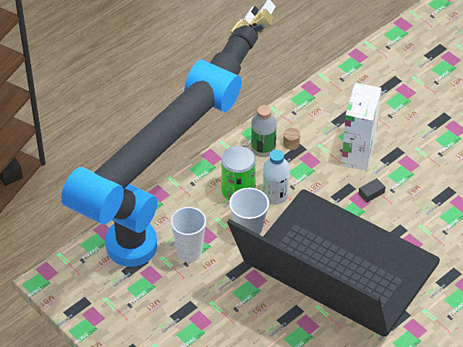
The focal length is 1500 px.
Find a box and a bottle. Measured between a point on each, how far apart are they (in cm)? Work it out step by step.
Box: pixel (361, 126), depth: about 320.0 cm
Bottle: pixel (275, 178), depth: about 317.6 cm
Difference across the image: about 21.3 cm
Depth difference = 320.0 - 317.6 = 2.4 cm
Total distance = sqrt(difference across the image^2 + depth difference^2) = sqrt(21.3^2 + 2.4^2) = 21.4 cm
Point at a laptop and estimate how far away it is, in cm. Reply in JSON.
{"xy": [342, 256], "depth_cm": 314.1}
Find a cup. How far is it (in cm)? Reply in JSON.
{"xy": [249, 208], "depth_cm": 320.1}
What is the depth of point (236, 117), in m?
4.605
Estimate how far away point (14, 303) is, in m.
4.165
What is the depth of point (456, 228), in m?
3.204
